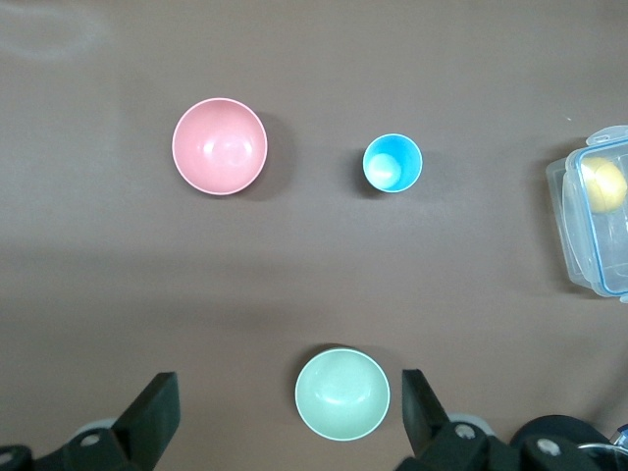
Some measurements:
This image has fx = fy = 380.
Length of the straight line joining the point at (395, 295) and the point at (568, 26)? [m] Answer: About 0.47 metres.
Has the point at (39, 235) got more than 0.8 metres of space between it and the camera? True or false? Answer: false
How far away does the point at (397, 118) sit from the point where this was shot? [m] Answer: The depth is 0.57 metres.
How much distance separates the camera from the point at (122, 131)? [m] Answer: 0.59 metres from the camera.
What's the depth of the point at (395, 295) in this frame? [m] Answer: 0.58 metres or so.
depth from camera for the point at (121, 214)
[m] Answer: Around 0.59 metres.
